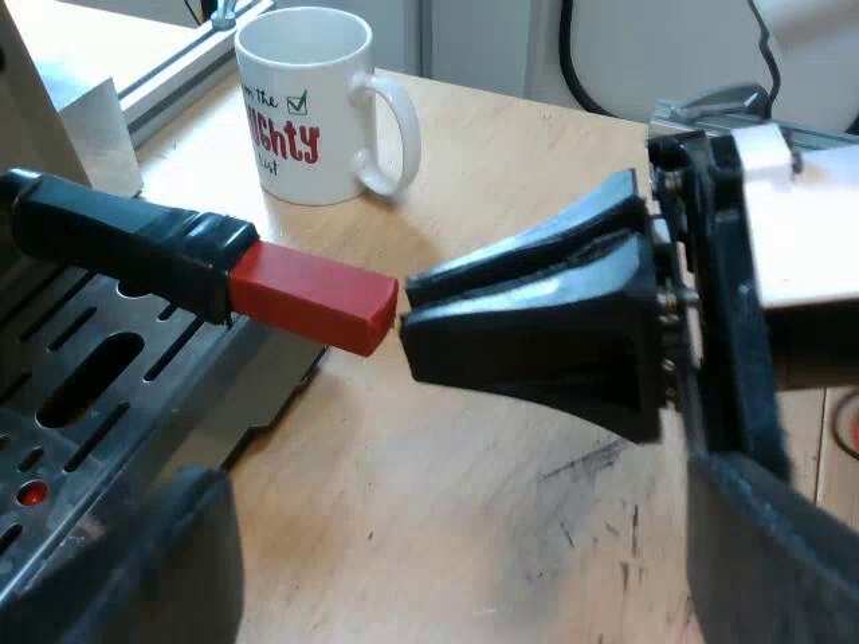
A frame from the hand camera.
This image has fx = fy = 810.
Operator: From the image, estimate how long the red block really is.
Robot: approximately 1.9 inches
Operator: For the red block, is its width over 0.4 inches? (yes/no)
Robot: yes
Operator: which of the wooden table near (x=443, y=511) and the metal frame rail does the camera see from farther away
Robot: the metal frame rail
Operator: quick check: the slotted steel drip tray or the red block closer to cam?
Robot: the red block
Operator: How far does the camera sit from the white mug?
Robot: approximately 18.5 inches
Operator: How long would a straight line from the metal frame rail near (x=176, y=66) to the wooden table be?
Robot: approximately 16.1 inches
